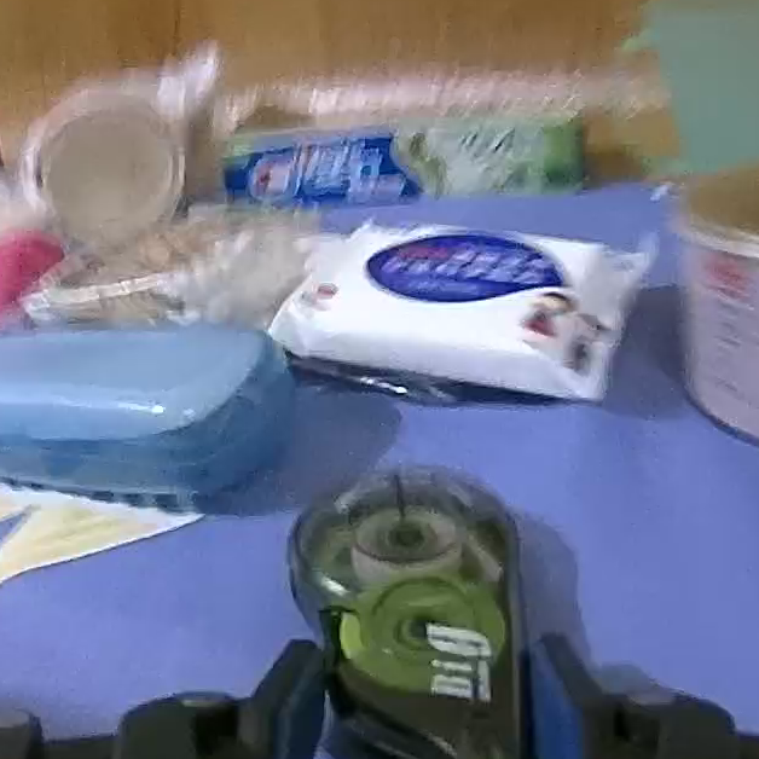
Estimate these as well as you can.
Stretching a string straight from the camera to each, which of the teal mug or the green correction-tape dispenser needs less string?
The green correction-tape dispenser

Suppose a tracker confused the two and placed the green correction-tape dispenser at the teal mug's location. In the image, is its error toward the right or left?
Right

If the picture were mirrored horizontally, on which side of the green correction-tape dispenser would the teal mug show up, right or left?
Left

